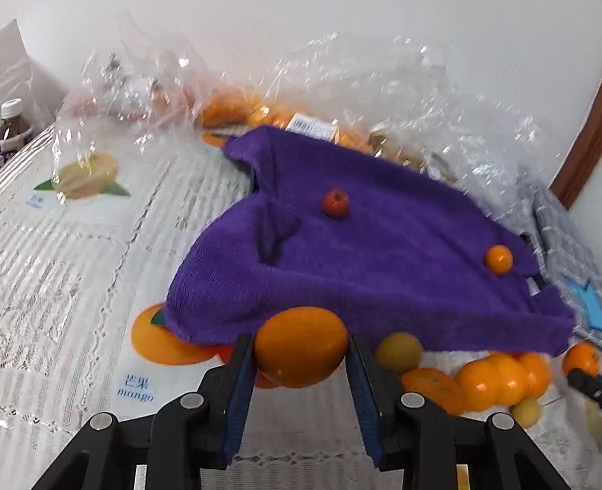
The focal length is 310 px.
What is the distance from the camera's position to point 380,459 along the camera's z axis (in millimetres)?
62

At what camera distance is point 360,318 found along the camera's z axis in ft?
0.53

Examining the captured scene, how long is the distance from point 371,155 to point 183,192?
0.20 m

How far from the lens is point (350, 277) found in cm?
21.0

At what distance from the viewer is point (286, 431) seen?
123 millimetres

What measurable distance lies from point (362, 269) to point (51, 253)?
0.701ft

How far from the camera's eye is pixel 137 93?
24.4 cm

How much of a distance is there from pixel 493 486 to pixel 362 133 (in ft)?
1.31

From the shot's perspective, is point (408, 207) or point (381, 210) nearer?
point (381, 210)

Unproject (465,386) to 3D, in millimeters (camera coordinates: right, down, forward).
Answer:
(98, 82, 151)

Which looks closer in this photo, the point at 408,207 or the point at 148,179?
the point at 148,179

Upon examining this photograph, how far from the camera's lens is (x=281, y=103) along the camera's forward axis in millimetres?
368

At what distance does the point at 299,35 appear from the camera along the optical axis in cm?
38.0

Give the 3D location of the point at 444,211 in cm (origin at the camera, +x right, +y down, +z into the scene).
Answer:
(17.6, -4.3, 35.2)

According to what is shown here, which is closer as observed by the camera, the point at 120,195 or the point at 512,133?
the point at 120,195

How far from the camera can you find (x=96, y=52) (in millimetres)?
336

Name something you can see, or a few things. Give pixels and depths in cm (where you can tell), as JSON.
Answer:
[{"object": "tablecloth", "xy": [30, 277]}, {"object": "bottle", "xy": [8, 132]}, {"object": "smooth orange", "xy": [302, 347], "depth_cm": 10.4}, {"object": "purple towel", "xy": [371, 267], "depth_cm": 22.7}, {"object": "clear plastic bags", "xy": [256, 81]}]

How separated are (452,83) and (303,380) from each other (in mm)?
527
